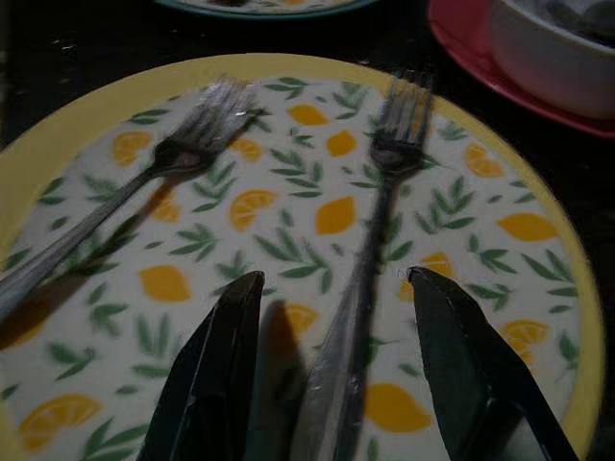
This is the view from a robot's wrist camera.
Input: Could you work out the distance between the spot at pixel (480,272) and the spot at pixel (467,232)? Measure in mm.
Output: About 17 millimeters apart.
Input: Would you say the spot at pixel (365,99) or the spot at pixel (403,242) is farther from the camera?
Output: That's the spot at pixel (365,99).
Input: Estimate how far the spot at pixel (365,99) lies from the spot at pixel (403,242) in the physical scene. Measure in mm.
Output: About 85 millimeters.
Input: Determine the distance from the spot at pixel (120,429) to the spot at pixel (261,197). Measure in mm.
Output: Roughly 88 millimeters in a straight line.
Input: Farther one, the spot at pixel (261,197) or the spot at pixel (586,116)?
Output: The spot at pixel (586,116) is farther.
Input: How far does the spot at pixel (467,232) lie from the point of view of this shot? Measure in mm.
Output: Roughly 148 millimeters.
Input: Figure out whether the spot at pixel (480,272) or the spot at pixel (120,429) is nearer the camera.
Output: The spot at pixel (120,429), it seems.
